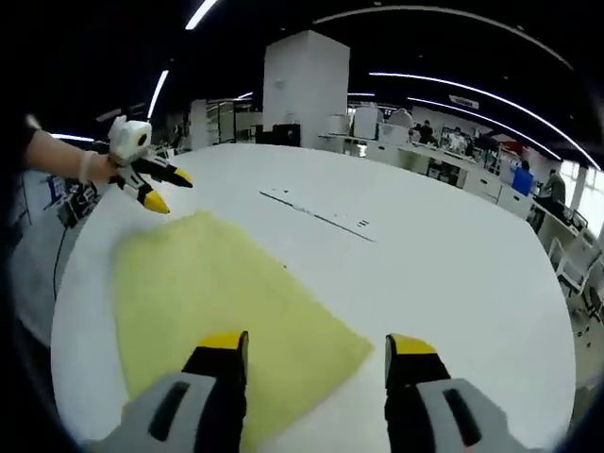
Of the point at 461,152 and the point at 231,295, the camera is closer to the point at 231,295.
From the camera's viewpoint, the closer of the point at 466,210 and the point at 339,213 is the point at 339,213.
Measured from the camera, the point at 290,217 is 13.4 in away.
Measured from the camera, the point at 271,241 is 11.0 in away.
